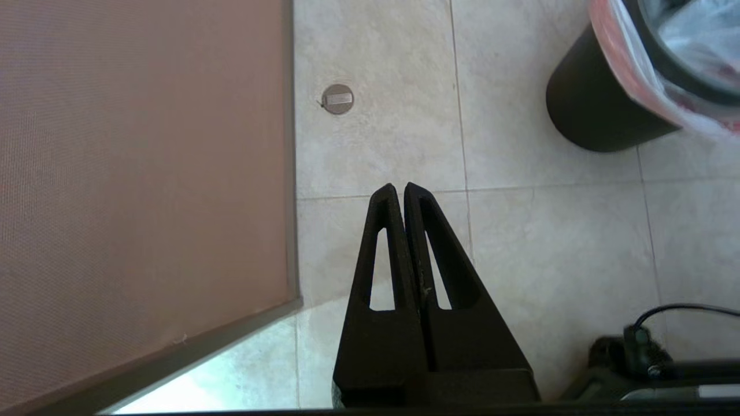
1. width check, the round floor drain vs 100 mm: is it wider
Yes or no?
no
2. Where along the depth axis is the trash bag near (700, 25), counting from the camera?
I'd estimate 461 mm.
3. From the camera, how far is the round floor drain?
Approximately 699 mm.
